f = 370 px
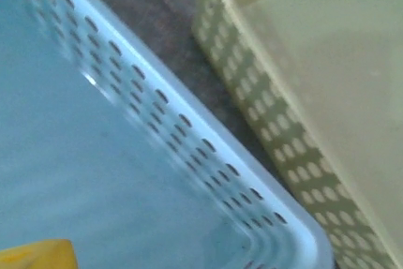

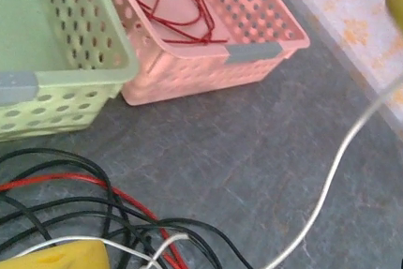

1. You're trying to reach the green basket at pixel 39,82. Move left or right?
left
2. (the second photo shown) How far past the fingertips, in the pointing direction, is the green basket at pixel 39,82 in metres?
0.111m
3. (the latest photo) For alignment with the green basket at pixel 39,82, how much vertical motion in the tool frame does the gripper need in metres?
up 0.006m
